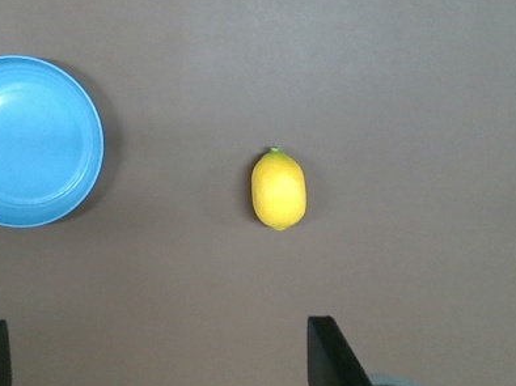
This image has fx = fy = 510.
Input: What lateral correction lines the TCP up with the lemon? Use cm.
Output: right by 10.5 cm
